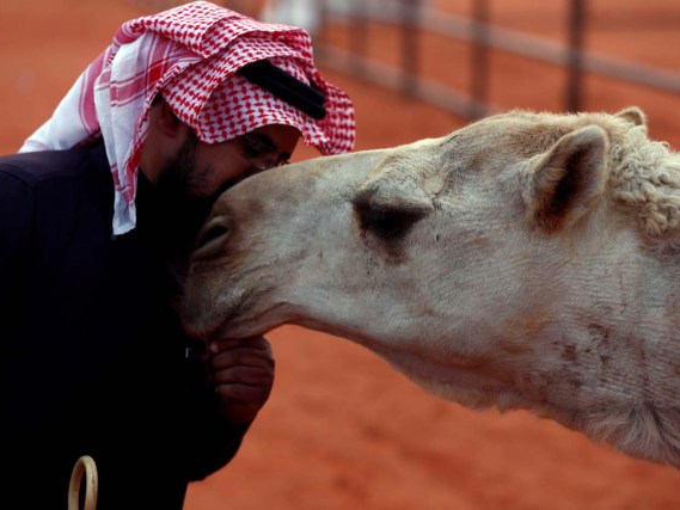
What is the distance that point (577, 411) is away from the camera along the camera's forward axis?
5807 millimetres

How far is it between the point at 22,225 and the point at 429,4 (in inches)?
1411

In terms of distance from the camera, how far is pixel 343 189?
20.0 ft

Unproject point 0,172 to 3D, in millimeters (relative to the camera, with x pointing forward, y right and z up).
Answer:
(5686, -776, 189)

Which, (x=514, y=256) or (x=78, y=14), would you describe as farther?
(x=78, y=14)

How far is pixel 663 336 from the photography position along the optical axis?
5431 millimetres

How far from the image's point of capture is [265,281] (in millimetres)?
6028

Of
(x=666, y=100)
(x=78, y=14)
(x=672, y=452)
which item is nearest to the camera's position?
(x=672, y=452)

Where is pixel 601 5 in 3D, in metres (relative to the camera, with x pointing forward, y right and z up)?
(41.33, 4.35, 4.15)

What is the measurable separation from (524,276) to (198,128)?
869mm

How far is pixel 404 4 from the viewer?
108ft

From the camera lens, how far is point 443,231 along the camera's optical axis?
5925 mm

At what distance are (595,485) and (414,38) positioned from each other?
17617mm

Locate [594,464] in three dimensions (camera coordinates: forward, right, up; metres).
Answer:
(13.07, 1.34, -1.10)

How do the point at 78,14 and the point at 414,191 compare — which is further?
the point at 78,14

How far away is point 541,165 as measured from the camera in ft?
18.4

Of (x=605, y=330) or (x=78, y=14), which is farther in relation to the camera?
(x=78, y=14)

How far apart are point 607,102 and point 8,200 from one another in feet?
74.2

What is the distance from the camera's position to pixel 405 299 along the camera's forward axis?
6.01 m

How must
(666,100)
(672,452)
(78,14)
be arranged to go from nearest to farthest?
(672,452)
(666,100)
(78,14)

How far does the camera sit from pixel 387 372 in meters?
15.4

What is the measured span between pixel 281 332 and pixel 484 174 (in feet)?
35.9

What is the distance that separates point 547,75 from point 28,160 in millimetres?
26034
